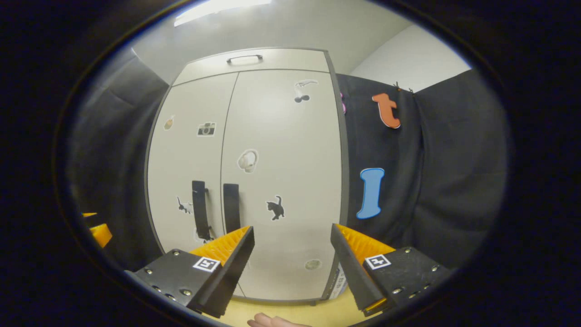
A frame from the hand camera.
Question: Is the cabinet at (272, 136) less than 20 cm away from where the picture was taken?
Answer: no

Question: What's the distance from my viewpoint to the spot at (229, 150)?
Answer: That's 28.9 cm.

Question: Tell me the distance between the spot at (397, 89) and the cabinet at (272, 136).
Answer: My estimate is 109.1 cm.

